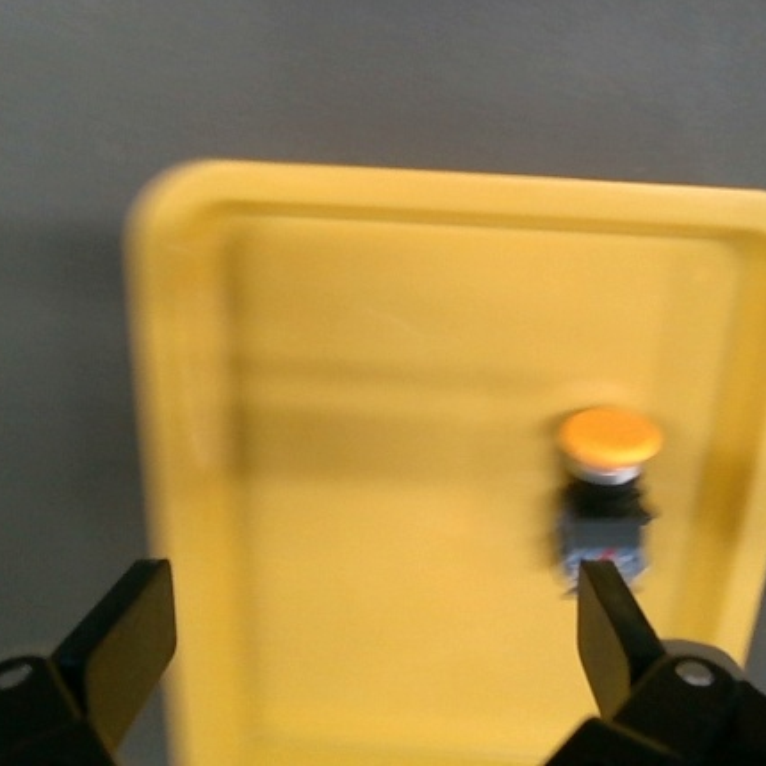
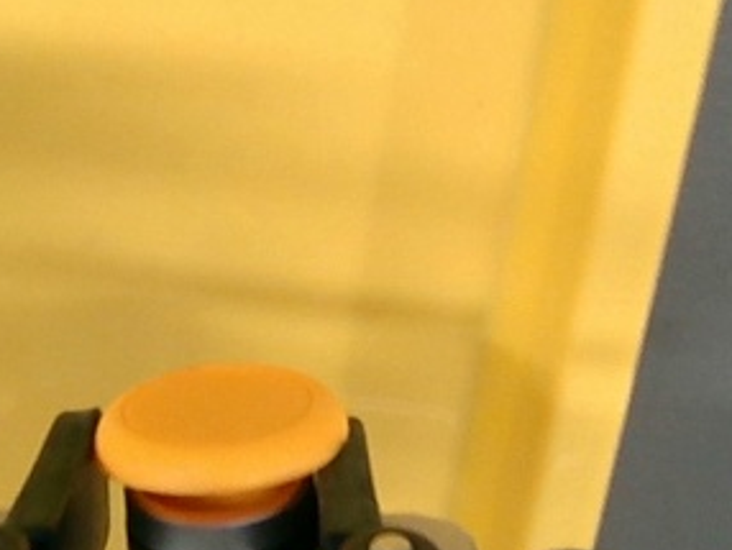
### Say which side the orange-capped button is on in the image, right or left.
left

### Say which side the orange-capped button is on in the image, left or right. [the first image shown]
right

